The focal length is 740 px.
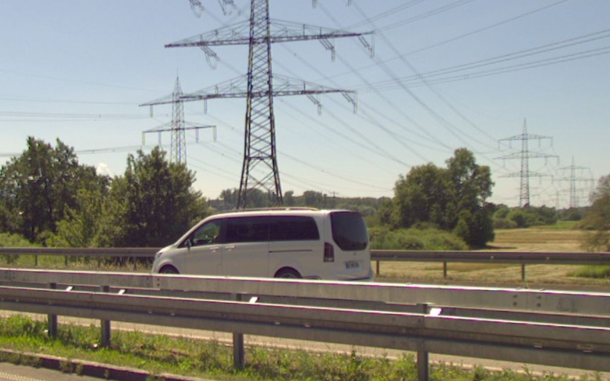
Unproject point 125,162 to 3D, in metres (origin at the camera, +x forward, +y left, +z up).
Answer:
(41.66, 10.28, 1.58)

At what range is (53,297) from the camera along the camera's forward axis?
8681 mm

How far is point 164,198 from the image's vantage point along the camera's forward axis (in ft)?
134

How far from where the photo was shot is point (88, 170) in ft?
235

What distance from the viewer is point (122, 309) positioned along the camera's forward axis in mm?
8186

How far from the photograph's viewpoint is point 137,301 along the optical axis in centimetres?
800

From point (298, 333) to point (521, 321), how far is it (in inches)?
73.7

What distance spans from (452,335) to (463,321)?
0.70 ft

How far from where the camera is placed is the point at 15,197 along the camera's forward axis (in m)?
71.6

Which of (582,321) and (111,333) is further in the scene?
(111,333)

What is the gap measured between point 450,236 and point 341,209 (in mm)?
2220

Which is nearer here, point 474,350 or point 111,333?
point 474,350

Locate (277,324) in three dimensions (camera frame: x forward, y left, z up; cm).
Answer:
(707, 28, -124)

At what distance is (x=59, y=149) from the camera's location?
69.8 meters

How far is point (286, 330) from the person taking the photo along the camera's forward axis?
22.9 ft

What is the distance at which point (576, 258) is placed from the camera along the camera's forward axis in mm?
19580

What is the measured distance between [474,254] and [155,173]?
93.8 feet

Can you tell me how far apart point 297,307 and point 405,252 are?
694 cm

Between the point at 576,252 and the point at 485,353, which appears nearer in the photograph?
the point at 485,353

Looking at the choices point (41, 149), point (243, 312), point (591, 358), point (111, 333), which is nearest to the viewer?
point (591, 358)

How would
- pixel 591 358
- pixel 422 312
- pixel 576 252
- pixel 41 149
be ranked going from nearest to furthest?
pixel 591 358
pixel 422 312
pixel 576 252
pixel 41 149

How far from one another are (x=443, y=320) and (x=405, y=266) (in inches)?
297

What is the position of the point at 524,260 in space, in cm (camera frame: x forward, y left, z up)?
(2010, -542, -174)
